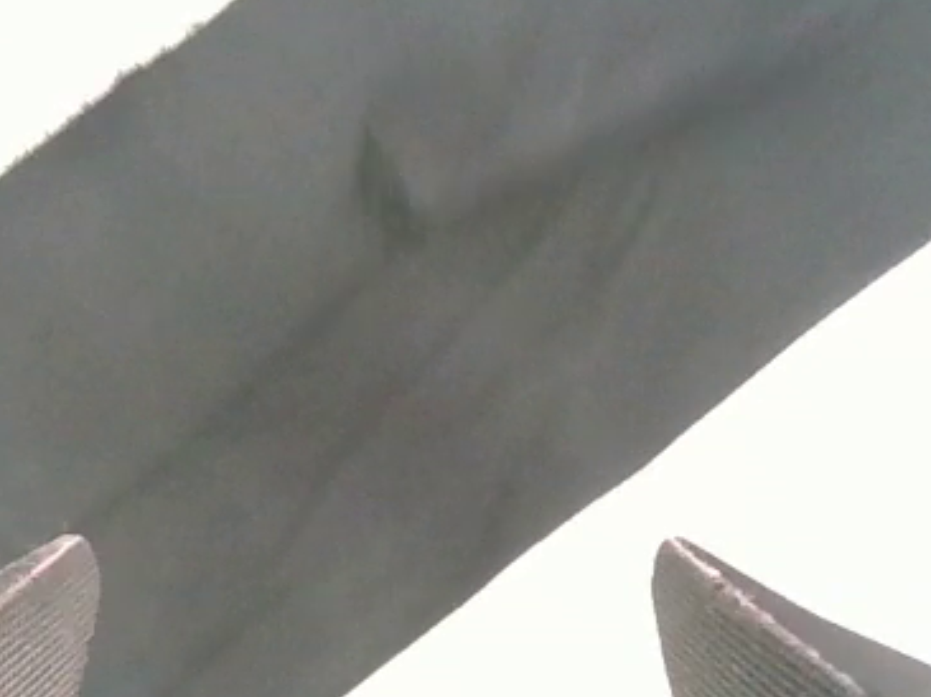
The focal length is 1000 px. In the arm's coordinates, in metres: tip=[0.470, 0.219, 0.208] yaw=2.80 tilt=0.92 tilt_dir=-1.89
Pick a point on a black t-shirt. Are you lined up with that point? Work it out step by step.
Black t-shirt: pixel (329, 319)
Going straight down, the gripper lands at: (395, 514)
Gap right in the image ~ -0.023 m
Gap up in the image ~ 0.068 m
Image right, in the arm's axes = (cos(yaw), sin(yaw)) = (cos(2.80), sin(2.80)) = (-0.942, 0.335)
Image up, in the arm's axes = (-sin(yaw), cos(yaw)) = (-0.335, -0.942)
Move = gap right * image right + gap up * image up = -0.023 * (-0.942, 0.335) + 0.068 * (-0.335, -0.942) = (-0.001, -0.072) m
New position = tip + move = (0.470, 0.219) + (-0.001, -0.072) = (0.469, 0.147) m
Distance to move = sqrt((-0.001)**2 + (-0.072)**2) = 0.072 m
Lined up (within 0.02 m)? 0.072 >= 0.02, so no
